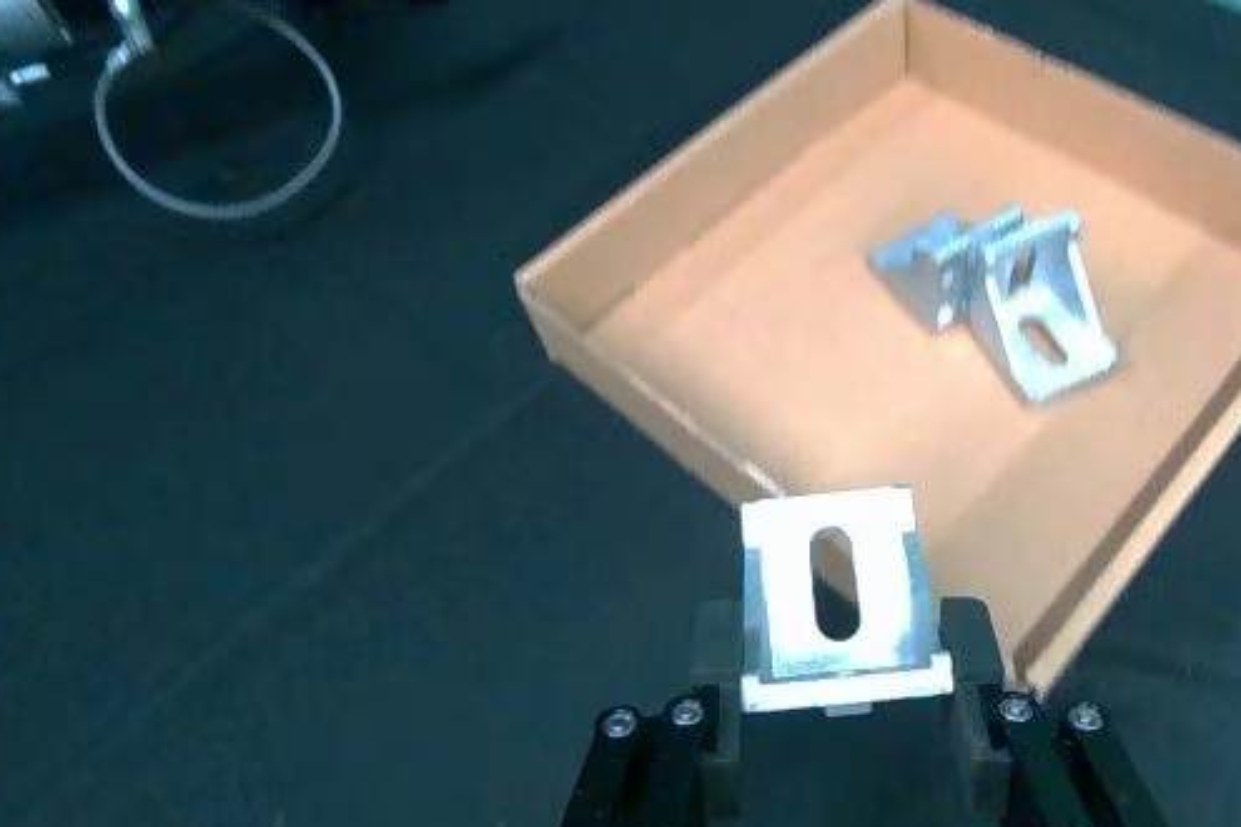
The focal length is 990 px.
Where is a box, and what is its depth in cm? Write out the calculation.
Position in the image: (715, 306)
Opposite edges: (723, 117), (1210, 467)
Apparent size = √((1210 − 723)² + (467 − 117)²) = 600 px
Actual size ≈ 20.1 cm
Depth = focal length × actual size / apparent size = 990 × 20.1 / 600 = 33.2 cm
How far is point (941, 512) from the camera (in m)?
0.304
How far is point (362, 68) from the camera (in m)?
0.460
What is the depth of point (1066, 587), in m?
0.285
